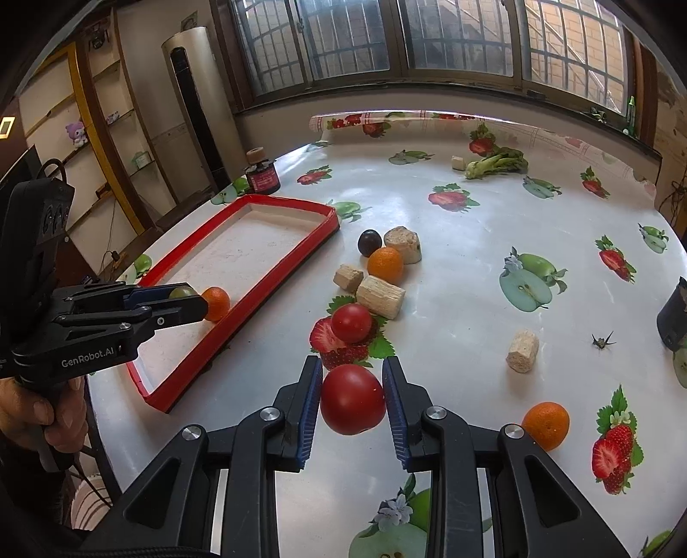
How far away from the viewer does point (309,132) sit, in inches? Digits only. 59.9
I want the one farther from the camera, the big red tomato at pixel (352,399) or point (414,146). point (414,146)
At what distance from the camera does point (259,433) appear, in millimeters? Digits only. 65
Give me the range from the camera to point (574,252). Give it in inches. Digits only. 9.5
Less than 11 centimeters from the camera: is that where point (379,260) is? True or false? False
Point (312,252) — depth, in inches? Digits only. 12.2
